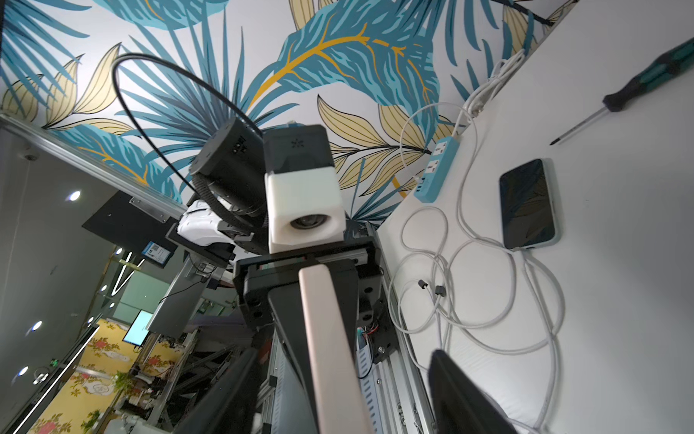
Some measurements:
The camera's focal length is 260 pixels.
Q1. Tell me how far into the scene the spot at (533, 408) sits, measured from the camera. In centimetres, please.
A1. approx. 30.3 centimetres

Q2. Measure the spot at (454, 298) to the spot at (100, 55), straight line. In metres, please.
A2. approx. 0.884 metres

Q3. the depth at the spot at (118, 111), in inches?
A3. approx. 24.7 inches

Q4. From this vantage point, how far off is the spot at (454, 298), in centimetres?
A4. approx. 45.5 centimetres

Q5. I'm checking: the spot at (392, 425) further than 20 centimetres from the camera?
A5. yes

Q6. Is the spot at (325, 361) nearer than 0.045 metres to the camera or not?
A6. no

